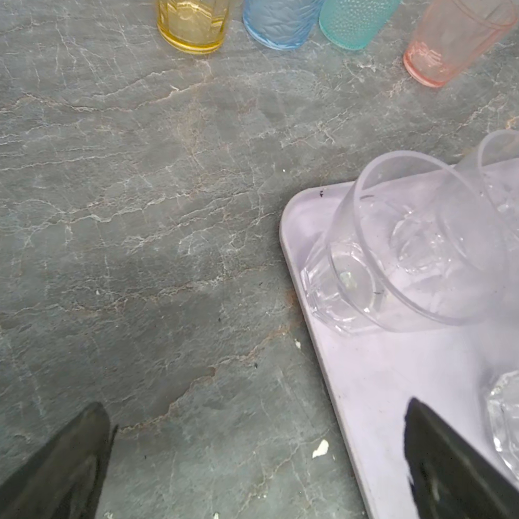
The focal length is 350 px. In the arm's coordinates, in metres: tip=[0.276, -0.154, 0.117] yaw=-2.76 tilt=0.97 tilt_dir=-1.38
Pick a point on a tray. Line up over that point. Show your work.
Tray: at (383, 371)
Where the gripper would land: (199, 417)
Error right in the picture ~ 0.117 m
Error up in the picture ~ 0.022 m
Picture right, in the arm's axes = (cos(yaw), sin(yaw)) = (cos(-2.76), sin(-2.76)) = (-0.928, -0.372)
Picture up, in the arm's axes = (-sin(yaw), cos(yaw)) = (0.372, -0.928)
Move = error right * picture right + error up * picture up = 0.117 * (-0.928, -0.372) + 0.022 * (0.372, -0.928) = (-0.100, -0.064) m
Goal = tip + move = (0.276, -0.154) + (-0.100, -0.064) = (0.176, -0.218) m
Length of the move = sqrt((-0.100)**2 + (-0.064)**2) = 0.119 m
Lined up before moving (within 0.02 m)? 0.119 >= 0.02, so no
